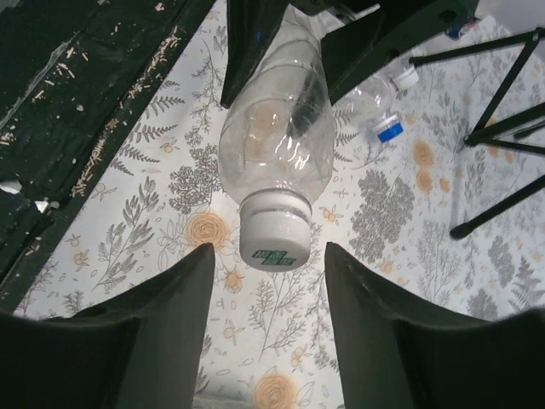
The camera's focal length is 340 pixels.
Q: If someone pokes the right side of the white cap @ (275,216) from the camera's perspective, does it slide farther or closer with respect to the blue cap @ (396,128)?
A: Farther.
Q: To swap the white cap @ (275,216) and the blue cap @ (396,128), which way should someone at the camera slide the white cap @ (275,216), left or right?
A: Right.
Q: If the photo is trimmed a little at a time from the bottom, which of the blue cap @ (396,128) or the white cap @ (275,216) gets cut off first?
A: The white cap.
